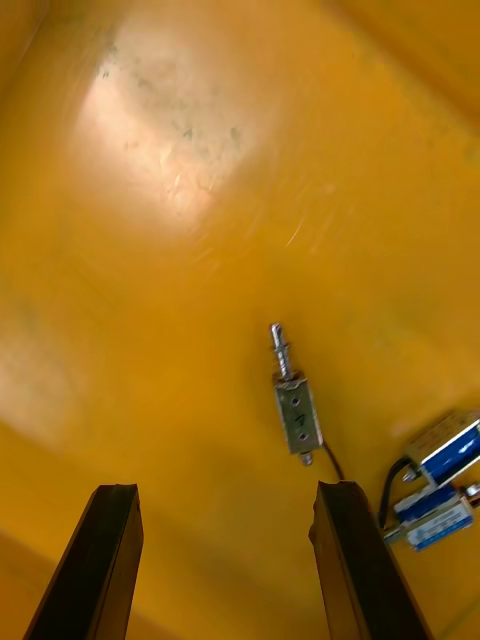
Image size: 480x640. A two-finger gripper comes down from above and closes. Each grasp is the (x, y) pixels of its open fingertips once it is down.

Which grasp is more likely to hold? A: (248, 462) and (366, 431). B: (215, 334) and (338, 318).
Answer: A

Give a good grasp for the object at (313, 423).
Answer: [[249, 404], [334, 381]]

